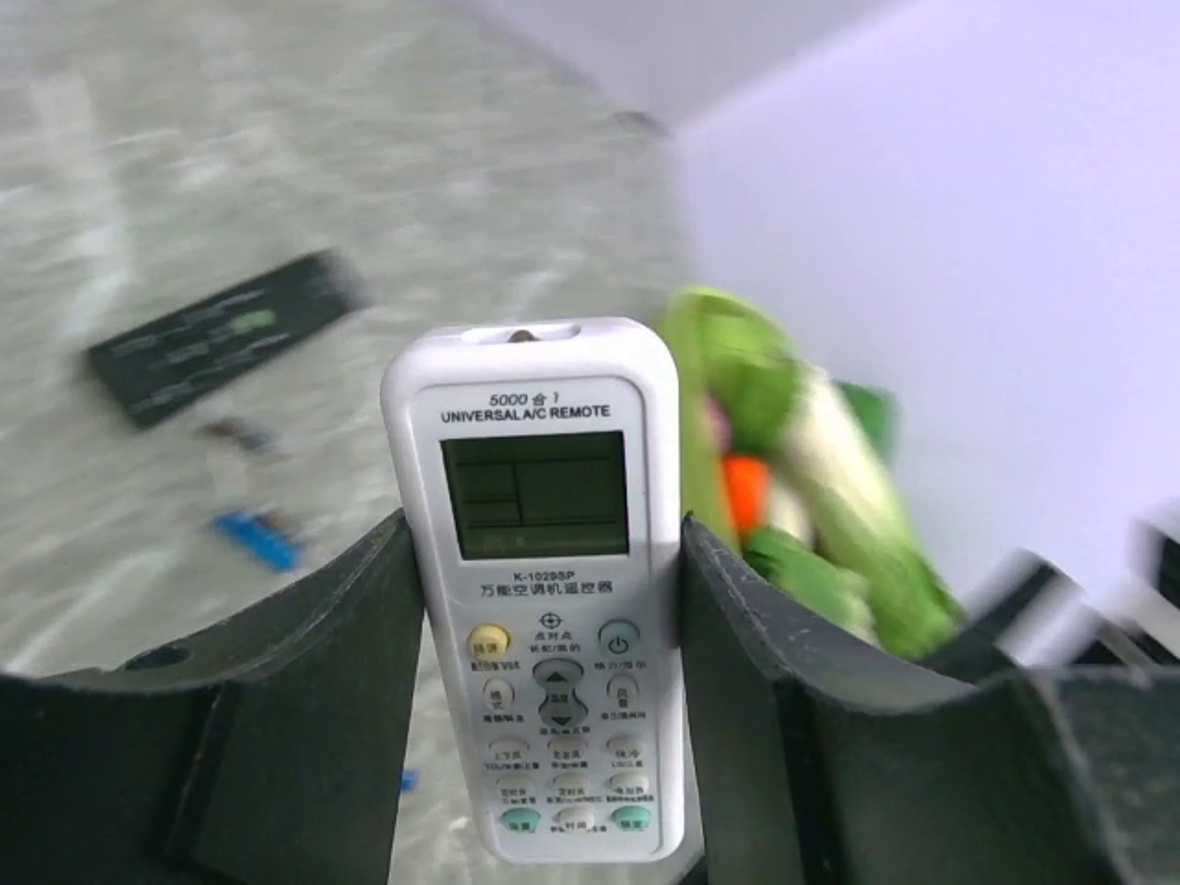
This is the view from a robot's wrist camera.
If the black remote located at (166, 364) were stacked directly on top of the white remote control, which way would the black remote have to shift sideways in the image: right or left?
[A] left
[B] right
B

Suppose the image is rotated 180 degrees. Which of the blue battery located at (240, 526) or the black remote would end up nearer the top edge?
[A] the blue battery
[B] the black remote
A

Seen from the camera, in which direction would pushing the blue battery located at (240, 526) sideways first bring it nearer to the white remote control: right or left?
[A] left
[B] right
B

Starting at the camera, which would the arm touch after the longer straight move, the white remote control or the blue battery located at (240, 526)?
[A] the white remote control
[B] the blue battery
B

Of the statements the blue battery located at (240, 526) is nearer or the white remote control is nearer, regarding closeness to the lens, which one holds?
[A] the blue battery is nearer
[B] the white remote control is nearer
B

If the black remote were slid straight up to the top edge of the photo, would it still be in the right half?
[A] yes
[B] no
B

